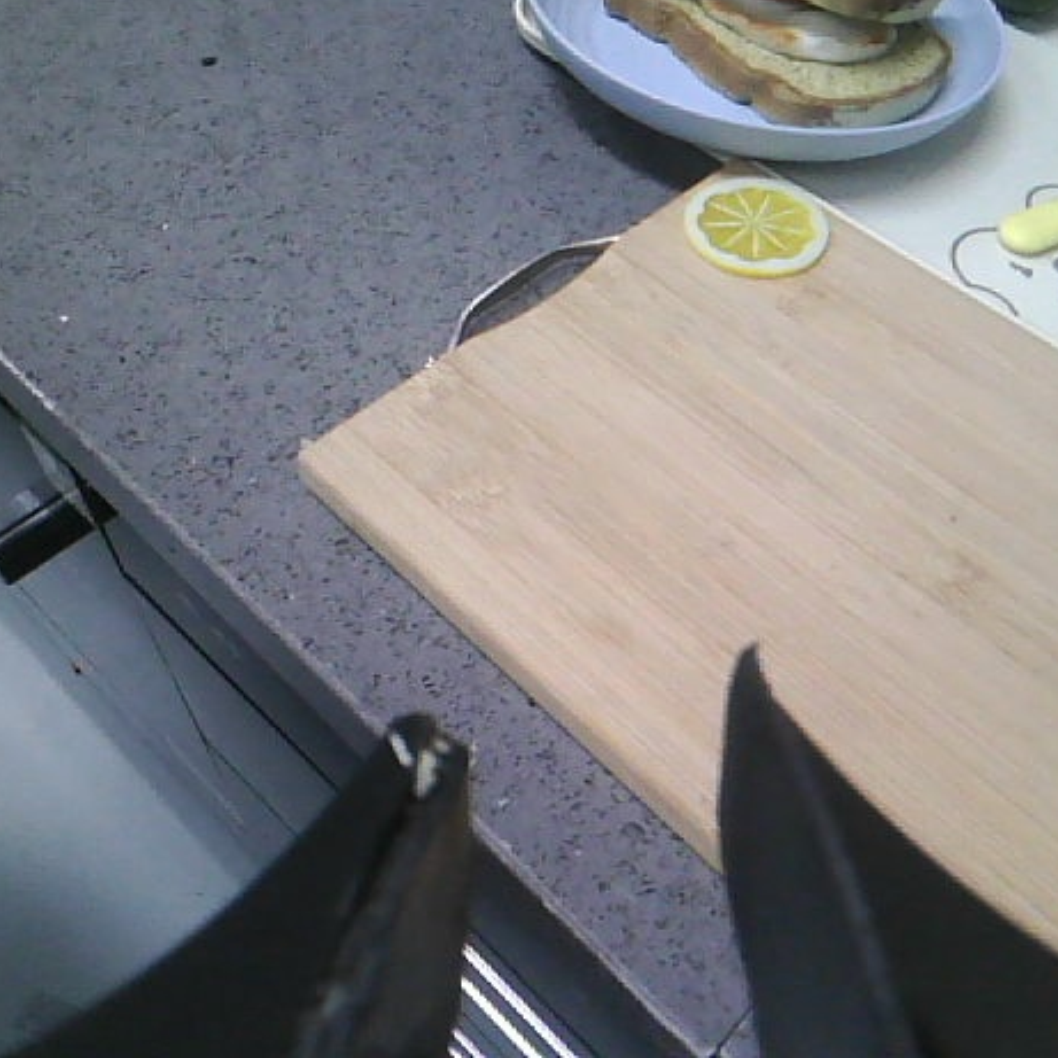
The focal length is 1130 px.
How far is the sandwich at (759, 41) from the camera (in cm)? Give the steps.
Actual size ≈ 13.1 cm
Opposite edges: (657, 41), (944, 41)
Size in pixels = 944 - 657 = 287 px
Distance from the camera = focal length · actual size / size in pixels = 1130 · 13.1 / 287 = 51.6 cm
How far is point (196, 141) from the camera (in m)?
0.50
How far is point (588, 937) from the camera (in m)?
0.31
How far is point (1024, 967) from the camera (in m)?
0.07
